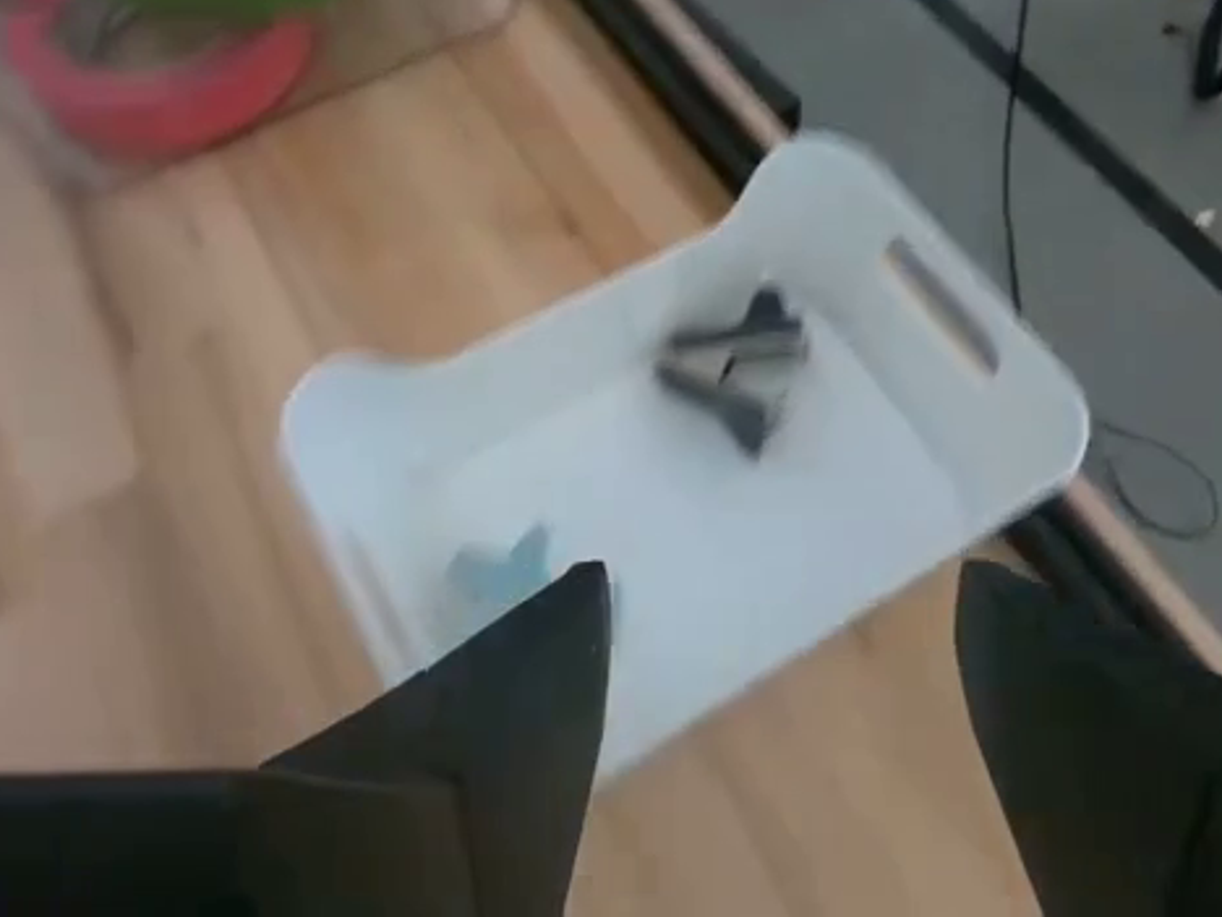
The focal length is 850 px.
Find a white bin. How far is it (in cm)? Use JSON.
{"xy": [505, 442], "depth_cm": 31.0}
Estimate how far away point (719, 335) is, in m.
0.313
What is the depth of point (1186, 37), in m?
1.650
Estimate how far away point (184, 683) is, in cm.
27.7
